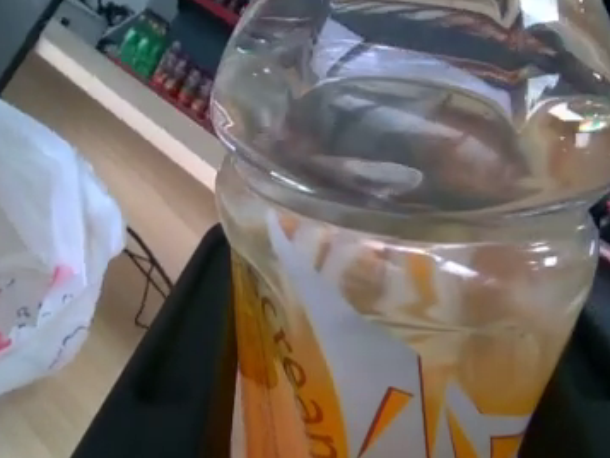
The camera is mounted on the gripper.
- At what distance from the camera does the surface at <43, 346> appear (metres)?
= 0.355
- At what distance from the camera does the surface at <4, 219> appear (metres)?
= 0.442
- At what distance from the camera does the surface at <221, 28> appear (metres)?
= 1.925
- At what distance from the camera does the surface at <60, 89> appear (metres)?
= 0.723
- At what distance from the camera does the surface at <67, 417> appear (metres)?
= 0.394
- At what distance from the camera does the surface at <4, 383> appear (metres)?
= 0.338
